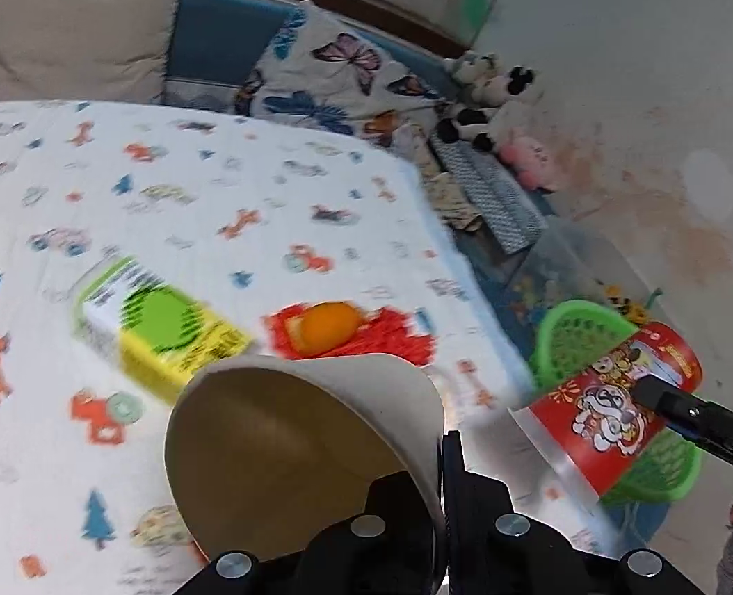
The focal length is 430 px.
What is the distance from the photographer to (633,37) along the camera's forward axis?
962 millimetres

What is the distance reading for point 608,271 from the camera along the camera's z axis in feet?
3.49

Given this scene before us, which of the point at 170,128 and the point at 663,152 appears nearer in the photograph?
the point at 170,128

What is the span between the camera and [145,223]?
323mm

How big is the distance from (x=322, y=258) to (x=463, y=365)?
160 mm

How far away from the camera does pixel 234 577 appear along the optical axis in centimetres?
6.1

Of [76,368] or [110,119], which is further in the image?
[110,119]

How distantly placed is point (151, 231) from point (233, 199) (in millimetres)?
95

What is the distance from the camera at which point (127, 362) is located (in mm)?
215

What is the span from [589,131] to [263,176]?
1.12m

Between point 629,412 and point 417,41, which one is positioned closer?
point 629,412

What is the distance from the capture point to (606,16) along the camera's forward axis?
3.368ft

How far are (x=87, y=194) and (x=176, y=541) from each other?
0.960ft

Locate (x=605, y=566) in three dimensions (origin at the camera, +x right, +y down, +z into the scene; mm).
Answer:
(44, 51, 60)

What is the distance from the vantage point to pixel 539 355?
394mm

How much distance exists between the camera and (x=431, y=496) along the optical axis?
83mm

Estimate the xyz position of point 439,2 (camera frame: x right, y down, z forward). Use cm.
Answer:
(28.9, -145.1, 170.9)
